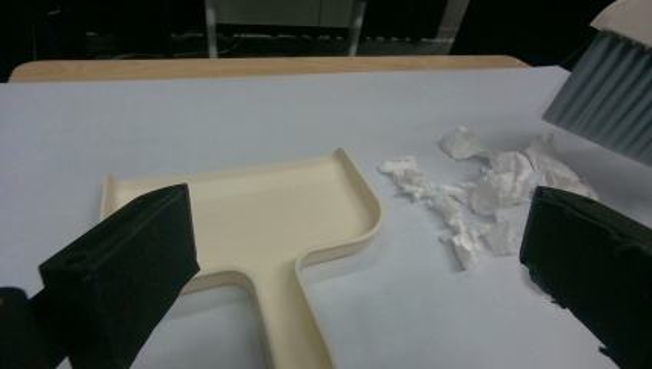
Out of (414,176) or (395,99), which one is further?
(395,99)

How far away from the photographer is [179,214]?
8.1 cm

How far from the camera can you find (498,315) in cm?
20.4

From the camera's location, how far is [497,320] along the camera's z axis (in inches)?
7.92

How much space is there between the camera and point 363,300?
7.81 inches

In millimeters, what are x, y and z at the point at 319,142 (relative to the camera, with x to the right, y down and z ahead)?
(-7, -40, 311)

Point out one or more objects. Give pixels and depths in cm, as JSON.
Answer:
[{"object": "dustpan", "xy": [300, 315], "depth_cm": 18.1}]

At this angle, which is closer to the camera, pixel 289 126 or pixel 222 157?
pixel 222 157

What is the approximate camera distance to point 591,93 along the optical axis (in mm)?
240

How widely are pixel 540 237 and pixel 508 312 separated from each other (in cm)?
15.4

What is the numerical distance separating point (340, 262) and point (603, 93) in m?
0.222

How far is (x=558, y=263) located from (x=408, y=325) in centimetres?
13.0

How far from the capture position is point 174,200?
0.079 m

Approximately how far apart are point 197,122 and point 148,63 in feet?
0.593

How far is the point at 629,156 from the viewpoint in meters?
0.248

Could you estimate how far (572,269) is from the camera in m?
0.073

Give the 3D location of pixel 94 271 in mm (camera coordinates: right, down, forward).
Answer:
(-39, 15, 56)

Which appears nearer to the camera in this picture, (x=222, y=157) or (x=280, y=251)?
(x=280, y=251)
